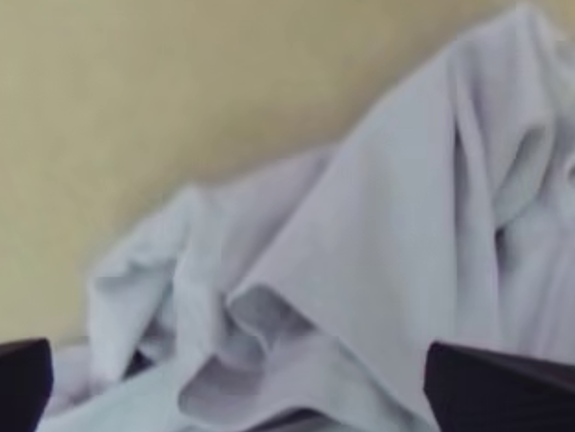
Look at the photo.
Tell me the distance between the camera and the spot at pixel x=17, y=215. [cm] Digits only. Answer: 26.7
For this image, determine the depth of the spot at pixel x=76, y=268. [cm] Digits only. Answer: 26.4
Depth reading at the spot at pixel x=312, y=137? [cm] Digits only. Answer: 27.4
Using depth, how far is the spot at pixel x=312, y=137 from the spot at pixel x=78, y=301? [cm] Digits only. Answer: 12.4
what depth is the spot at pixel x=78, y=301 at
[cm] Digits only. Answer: 26.2
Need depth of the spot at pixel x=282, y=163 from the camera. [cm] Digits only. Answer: 25.0
